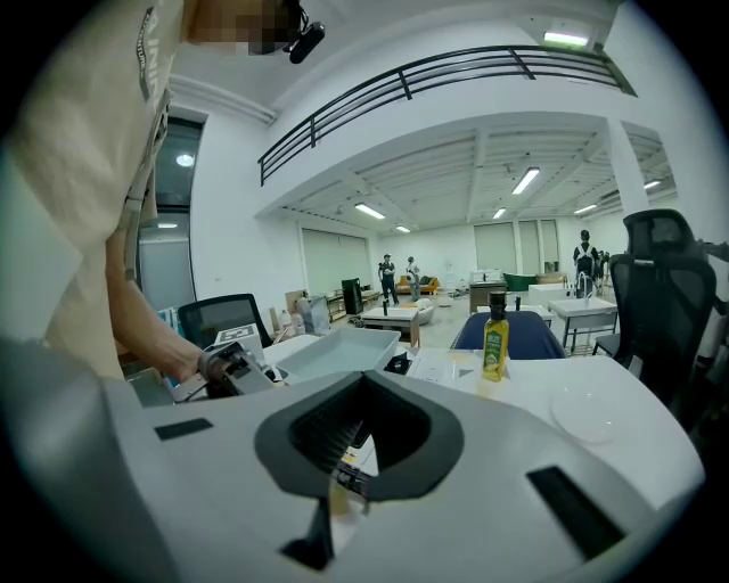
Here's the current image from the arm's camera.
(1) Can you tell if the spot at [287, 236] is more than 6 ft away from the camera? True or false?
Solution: True.
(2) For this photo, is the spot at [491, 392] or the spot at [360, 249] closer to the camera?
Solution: The spot at [491, 392].
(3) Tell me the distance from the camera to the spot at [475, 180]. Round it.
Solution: About 8 ft.
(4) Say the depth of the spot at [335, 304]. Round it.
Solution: About 15 ft.
